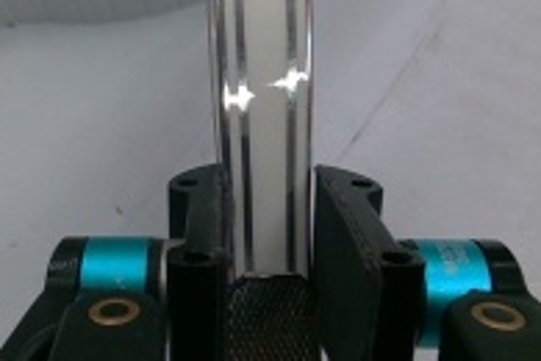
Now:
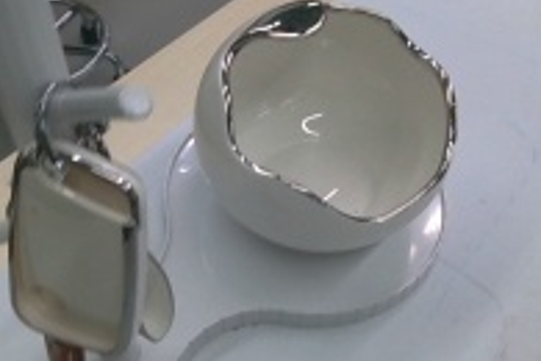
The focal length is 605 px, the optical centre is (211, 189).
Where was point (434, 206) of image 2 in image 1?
out of view
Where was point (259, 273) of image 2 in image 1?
out of view
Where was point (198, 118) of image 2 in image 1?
out of view
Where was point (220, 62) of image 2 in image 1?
out of view
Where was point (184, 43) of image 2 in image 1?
out of view
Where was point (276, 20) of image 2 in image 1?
out of view
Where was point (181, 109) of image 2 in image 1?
out of view
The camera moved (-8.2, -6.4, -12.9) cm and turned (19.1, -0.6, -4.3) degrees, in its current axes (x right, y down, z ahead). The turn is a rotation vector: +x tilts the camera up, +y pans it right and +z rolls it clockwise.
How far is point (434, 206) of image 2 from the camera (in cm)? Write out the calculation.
Match in image 1: out of view, so can't triangulate
Depth ≈ 35.2 cm
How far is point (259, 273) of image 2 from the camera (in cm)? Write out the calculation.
Match in image 1: out of view, so can't triangulate
Depth ≈ 32.7 cm
